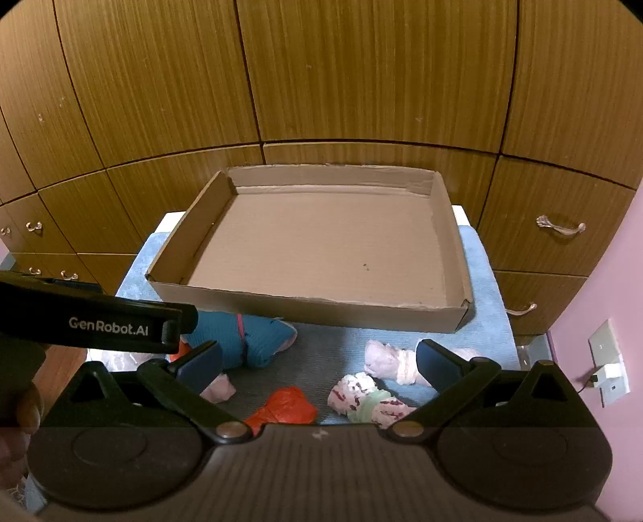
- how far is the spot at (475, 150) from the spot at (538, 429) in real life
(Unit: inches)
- 16.8 inches
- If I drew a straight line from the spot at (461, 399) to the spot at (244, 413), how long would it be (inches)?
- 8.2 inches
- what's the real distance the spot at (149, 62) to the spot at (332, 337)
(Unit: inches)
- 17.5 inches
